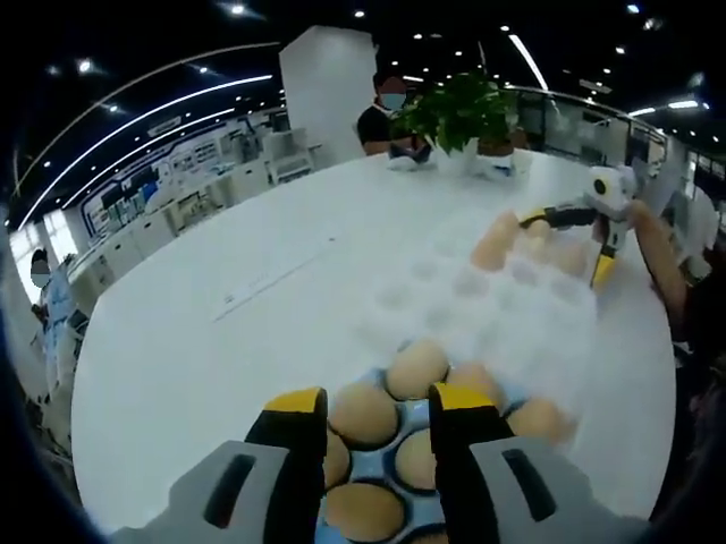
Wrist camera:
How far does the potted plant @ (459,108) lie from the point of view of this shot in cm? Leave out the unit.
50.3

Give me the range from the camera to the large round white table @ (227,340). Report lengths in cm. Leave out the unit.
25.1

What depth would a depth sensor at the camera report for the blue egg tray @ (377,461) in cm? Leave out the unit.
10.9

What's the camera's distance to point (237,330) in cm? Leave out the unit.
26.4

